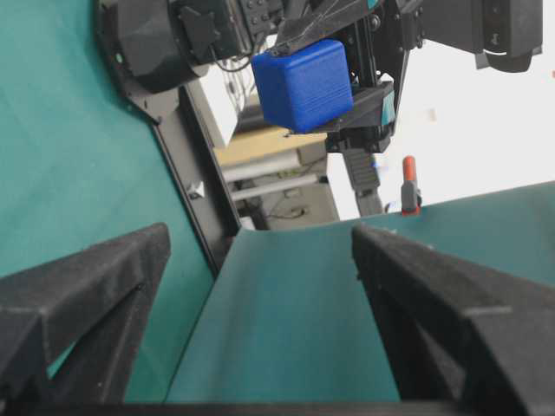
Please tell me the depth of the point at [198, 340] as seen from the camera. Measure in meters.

0.749 m.

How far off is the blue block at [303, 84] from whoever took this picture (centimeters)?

30.0 cm.

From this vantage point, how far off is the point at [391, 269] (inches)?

4.8 in.

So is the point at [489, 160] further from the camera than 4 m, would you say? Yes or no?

No.

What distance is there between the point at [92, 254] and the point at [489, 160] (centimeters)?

263.1 cm.

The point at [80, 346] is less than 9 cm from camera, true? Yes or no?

No.

